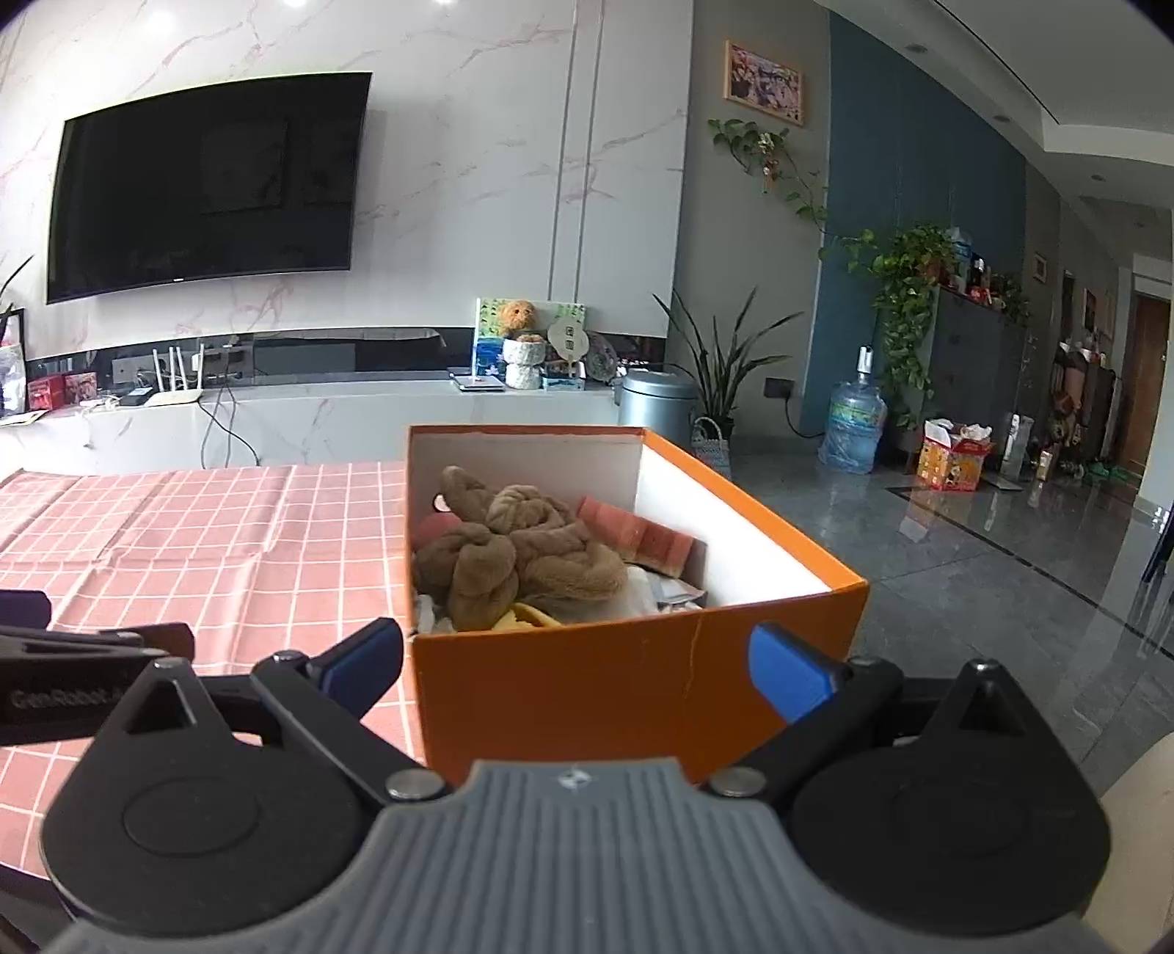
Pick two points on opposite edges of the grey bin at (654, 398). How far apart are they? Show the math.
Physical size ≈ 23.2 cm
Edge pixels: (617, 403), (692, 412)
Apparent size = √((692 - 617)² + (412 - 403)²) = 76 px
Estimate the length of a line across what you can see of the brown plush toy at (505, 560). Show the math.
Physical size ≈ 11.3 cm
Edge pixels: (431, 541), (619, 590)
Apparent size = √((619 - 431)² + (590 - 541)²) = 194 px
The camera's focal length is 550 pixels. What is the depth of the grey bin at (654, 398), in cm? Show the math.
Depth = focal length · physical size / apparent size = 550 · 23.2 / 76 = 167.9 cm
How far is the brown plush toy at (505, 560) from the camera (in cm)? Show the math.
Depth = focal length · physical size / apparent size = 550 · 11.3 / 194 = 32.0 cm
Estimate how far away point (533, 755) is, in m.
0.210
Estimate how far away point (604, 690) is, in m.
0.208
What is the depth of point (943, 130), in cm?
205.8
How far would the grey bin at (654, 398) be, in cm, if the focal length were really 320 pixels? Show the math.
Depth = focal length · physical size / apparent size = 320 · 23.2 / 76 = 97.7 cm
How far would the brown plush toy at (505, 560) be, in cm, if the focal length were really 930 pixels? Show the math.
Depth = focal length · physical size / apparent size = 930 · 11.3 / 194 = 54.2 cm
